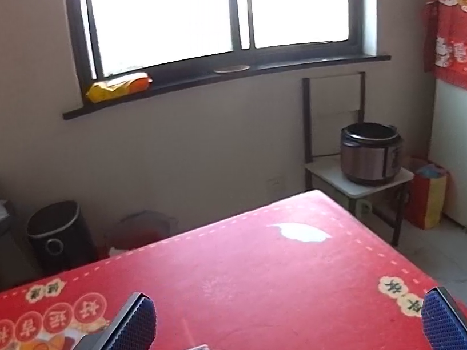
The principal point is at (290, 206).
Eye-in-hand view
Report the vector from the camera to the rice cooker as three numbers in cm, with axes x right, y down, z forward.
35.7, -22.9, 140.2
